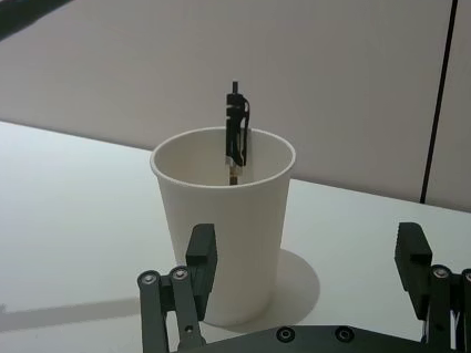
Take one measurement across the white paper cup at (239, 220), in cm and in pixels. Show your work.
Real size ≈ 12.9 cm
Endpoints: (214, 127), (263, 310)
Apparent size = √((263 − 214)² + (310 − 127)²) = 189 px
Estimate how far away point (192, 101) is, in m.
0.495
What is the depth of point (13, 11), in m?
0.199
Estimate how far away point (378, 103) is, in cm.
41.8
